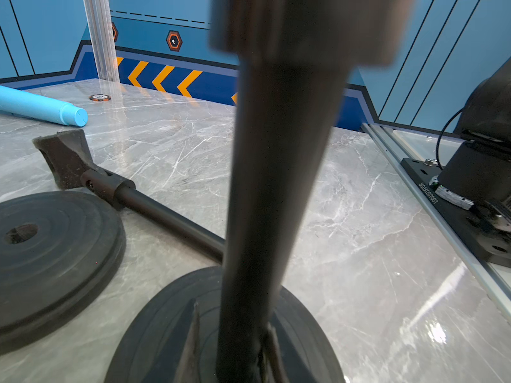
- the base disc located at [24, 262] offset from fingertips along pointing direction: 2.8 centimeters.
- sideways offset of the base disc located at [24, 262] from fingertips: Left 11.7 centimeters.
